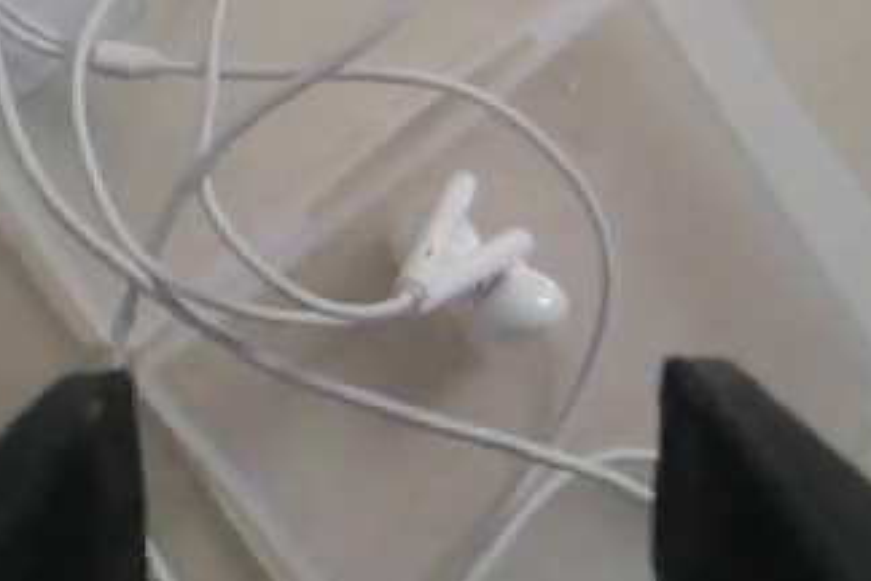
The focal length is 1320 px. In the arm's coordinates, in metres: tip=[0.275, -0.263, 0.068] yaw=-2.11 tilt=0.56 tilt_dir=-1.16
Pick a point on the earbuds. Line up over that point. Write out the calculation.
Earbuds: at (482, 281)
Going straight down, the gripper lands at: (205, 369)
Error right in the picture ≈ 0.043 m
Error up in the picture ≈ 0.013 m
Picture right, in the arm's axes = (cos(yaw), sin(yaw)) = (cos(-2.11), sin(-2.11)) = (-0.513, -0.858)
Picture up, in the arm's axes = (-sin(yaw), cos(yaw)) = (0.858, -0.513)
Move = error right * picture right + error up * picture up = 0.043 * (-0.513, -0.858) + 0.013 * (0.858, -0.513) = (-0.011, -0.044) m
Target = tip + move = (0.275, -0.263) + (-0.011, -0.044) = (0.264, -0.307) m
Length of the move = sqrt((-0.011)^2 + (-0.044)^2) = 0.045 m
Lined up before the move (within 0.02 m)? 0.045 >= 0.02, so no
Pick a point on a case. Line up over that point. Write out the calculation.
Case: at (791, 224)
Going straight down, the gripper lands at: (205, 369)
Error right in the picture ≈ 0.102 m
Error up in the picture ≈ 0.023 m
Picture right, in the arm's axes = (cos(yaw), sin(yaw)) = (cos(-2.11), sin(-2.11)) = (-0.513, -0.858)
Picture up, in the arm's axes = (-sin(yaw), cos(yaw)) = (0.858, -0.513)
Move = error right * picture right + error up * picture up = 0.102 * (-0.513, -0.858) + 0.023 * (0.858, -0.513) = (-0.033, -0.099) m
Target = tip + move = (0.275, -0.263) + (-0.033, -0.099) = (0.242, -0.362) m
Length of the move = sqrt((-0.033)^2 + (-0.099)^2) = 0.104 m
Lined up before the move (within 0.02 m)? 0.104 >= 0.02, so no
